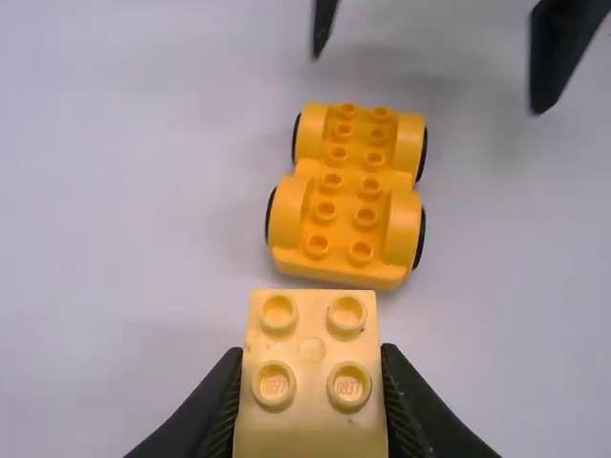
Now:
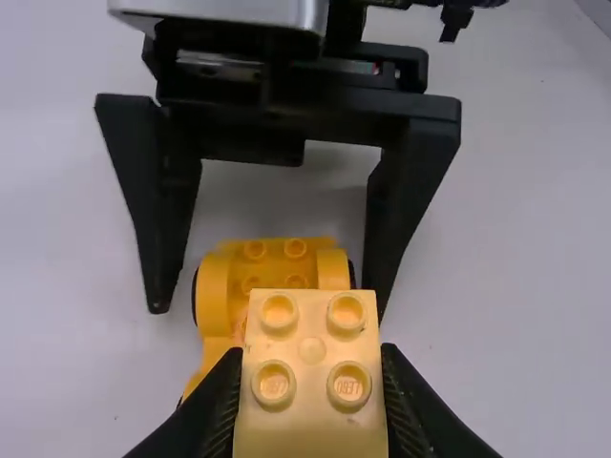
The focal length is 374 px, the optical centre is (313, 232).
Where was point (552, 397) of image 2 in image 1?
[576, 261]
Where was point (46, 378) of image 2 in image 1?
[159, 188]
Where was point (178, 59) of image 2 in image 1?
moved
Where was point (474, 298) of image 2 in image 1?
[516, 184]
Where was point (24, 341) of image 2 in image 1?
[144, 163]
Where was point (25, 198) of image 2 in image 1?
[148, 75]
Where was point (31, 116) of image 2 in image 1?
[155, 22]
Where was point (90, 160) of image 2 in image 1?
[199, 55]
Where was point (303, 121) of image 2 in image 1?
moved
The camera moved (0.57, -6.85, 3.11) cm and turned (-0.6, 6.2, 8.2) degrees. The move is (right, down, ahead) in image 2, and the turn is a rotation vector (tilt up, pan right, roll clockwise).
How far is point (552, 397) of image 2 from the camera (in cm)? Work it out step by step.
Match in image 1: (576, 261)
Lens distortion: small
Corrected for the turn = (576, 261) rotated by (0.6, -6.2, -8.2) degrees = (521, 223)
Shift in y = 223 - 397 = -174 px
Pixels from centre = 223 - 232 = -9 px
Depth = (focal length * move down - pixels from centre * move ahead) / shift = (374 * (-6.85) - (-9) * 3.11) / (-174) = (-2561.9 - (-27.99)) / (-174) = -2533.91 / (-174) = 14.6 cm
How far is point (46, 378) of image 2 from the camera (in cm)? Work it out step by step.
Match in image 1: (159, 188)
Lens distortion: small
Corrected for the turn = (159, 188) rotated by (0.6, -6.2, -8.2) degrees = (104, 208)
Shift in y = 208 - 378 = -170 px
Pixels from centre = 208 - 232 = -24 px
Depth = (focal length * move down - pixels from centre * move ahead) / shift = (374 * (-6.85) - (-24) * 3.11) / (-170) = (-2561.9 - (-74.64)) / (-170) = -2487.26 / (-170) = 14.6 cm
